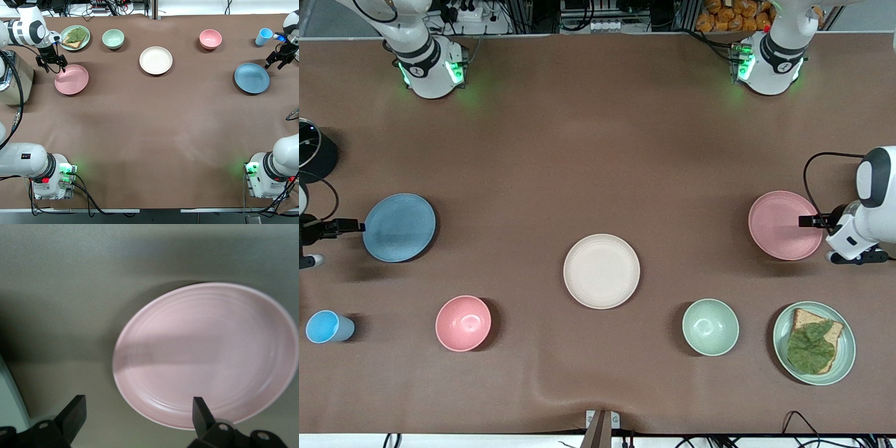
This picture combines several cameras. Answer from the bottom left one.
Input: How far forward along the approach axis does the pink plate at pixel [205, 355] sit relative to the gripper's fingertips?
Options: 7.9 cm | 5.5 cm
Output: 5.5 cm
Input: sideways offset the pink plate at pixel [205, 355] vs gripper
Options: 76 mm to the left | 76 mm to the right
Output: 76 mm to the right
